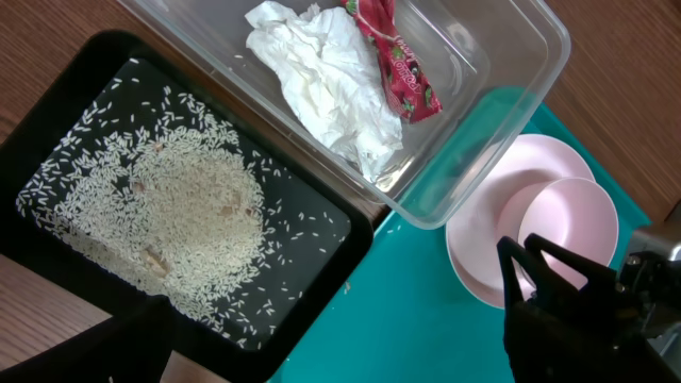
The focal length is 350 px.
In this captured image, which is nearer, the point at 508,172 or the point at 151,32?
the point at 151,32

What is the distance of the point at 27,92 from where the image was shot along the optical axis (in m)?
0.28

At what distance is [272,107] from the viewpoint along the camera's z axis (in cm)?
27.3

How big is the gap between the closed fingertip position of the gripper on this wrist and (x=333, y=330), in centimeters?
27.8

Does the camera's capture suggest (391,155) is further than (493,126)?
Yes

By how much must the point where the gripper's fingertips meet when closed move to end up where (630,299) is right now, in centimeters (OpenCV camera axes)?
(17.5, 3.1, 11.1)

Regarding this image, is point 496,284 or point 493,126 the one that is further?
point 496,284

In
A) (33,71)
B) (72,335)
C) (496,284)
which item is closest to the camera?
(33,71)

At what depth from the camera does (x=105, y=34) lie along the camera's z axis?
27.5cm

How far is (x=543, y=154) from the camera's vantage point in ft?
1.19

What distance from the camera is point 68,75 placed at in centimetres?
27.1

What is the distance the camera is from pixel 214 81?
30.3cm

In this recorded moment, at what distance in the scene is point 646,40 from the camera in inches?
15.55

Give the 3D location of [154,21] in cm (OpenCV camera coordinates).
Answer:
(-15.7, -14.4, 28.8)

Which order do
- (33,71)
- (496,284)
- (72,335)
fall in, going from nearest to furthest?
1. (33,71)
2. (72,335)
3. (496,284)

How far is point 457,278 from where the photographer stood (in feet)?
1.23

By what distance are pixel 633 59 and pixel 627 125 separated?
75 mm

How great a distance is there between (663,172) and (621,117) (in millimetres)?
96

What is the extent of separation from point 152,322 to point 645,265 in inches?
9.81

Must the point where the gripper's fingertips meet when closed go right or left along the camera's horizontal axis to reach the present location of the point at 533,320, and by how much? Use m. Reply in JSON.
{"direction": "right", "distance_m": 0.047}

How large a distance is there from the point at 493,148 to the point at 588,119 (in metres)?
0.22

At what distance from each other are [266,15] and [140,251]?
0.757ft

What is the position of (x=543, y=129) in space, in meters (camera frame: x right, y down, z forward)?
(0.216, -0.068, 0.369)

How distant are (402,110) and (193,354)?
292 mm

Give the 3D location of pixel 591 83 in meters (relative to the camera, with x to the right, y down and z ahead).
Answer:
(0.281, -0.123, 0.386)

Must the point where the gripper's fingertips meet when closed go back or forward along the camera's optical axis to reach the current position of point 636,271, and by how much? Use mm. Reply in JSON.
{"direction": "forward", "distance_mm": 106}

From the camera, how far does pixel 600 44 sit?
0.38 m
